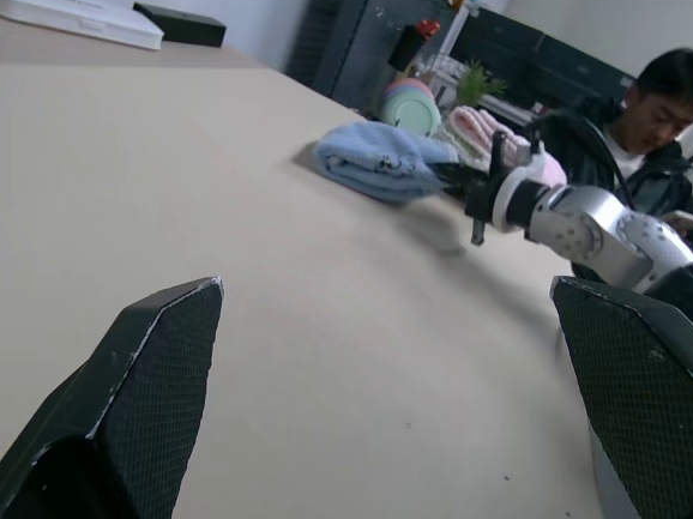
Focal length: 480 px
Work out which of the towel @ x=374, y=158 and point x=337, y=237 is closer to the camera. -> point x=337, y=237
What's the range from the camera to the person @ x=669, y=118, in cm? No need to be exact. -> ~125 centimeters
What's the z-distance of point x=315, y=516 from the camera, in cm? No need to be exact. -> ~19 centimeters
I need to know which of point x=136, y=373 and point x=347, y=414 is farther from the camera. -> point x=347, y=414
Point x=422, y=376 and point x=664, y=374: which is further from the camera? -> point x=422, y=376
